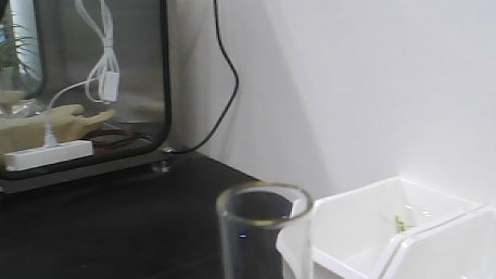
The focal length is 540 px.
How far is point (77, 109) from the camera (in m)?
1.092
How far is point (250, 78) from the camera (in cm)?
111.1
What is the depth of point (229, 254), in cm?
9.6
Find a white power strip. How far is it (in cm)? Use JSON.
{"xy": [34, 157], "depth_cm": 105.1}
